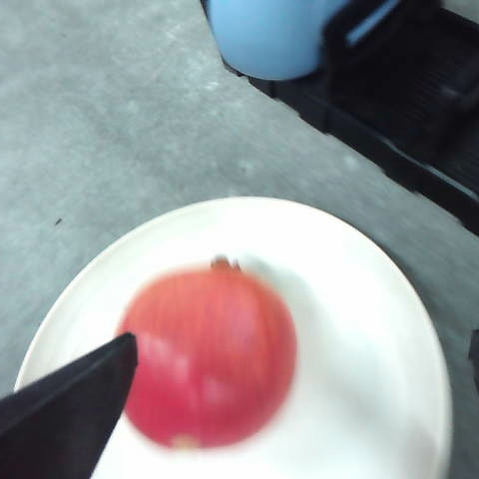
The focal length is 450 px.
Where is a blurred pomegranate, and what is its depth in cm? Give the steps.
Location: (210, 357)
Endpoints: (203, 269), (216, 446)
Size in pixels = √((216 − 203)² + (446 − 269)²) = 177 px
Physical size ≈ 7.0 cm
Distance from the camera = focal length × physical size / size in pixels = 450 × 7.0 / 177 = 17.8 cm
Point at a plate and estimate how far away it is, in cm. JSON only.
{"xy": [394, 330], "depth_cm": 21.4}
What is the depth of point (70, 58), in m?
0.351
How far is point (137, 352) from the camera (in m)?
0.112
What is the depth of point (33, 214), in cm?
29.1
